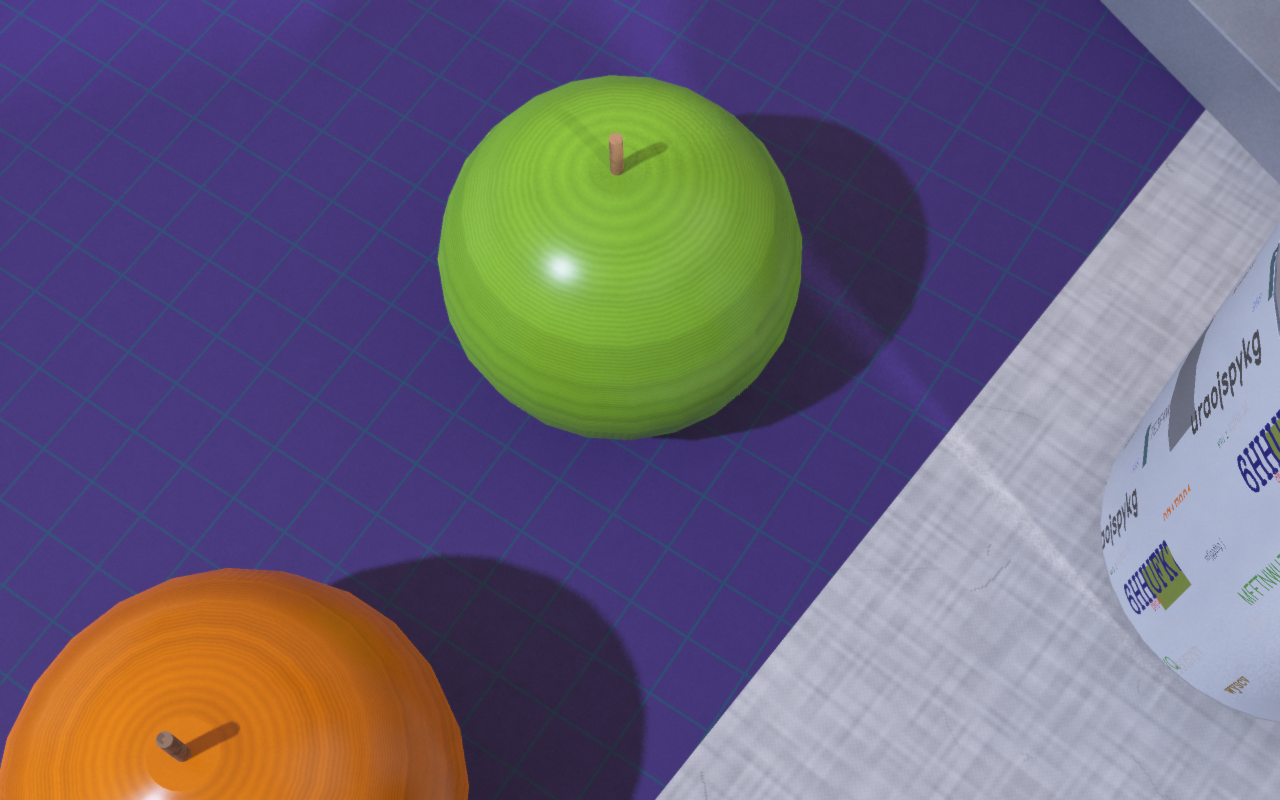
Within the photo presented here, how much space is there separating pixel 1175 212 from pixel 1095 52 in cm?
4.6

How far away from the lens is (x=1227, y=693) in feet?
1.009

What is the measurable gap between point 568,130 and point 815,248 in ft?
0.276

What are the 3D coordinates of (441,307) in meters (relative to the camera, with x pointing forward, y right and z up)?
(0.355, -0.044, 0.020)

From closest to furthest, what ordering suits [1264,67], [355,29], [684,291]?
[684,291] → [1264,67] → [355,29]

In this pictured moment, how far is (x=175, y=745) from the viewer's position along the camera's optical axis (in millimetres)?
236

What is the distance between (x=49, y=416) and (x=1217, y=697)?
24.8cm

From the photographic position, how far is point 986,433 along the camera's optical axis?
34.2 cm

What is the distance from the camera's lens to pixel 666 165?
29.3 cm

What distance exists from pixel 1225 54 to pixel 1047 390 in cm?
8.7

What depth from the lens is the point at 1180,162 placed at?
1.210 ft

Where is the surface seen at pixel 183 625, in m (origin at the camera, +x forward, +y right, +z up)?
(0.257, -0.073, -0.036)

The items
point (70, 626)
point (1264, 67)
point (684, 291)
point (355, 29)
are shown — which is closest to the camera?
point (684, 291)

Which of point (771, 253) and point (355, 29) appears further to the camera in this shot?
point (355, 29)

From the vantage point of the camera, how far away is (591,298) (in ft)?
0.945

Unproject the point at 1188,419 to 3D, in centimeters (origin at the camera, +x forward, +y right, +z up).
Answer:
(27.4, 9.4, -0.3)

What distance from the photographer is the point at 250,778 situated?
0.243 metres

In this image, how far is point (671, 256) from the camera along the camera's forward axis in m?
0.289

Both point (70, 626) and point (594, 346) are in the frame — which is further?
point (70, 626)

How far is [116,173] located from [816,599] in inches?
7.37

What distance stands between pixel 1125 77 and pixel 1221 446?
147 millimetres

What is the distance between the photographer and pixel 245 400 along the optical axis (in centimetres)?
34.7

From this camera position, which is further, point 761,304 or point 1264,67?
point 1264,67
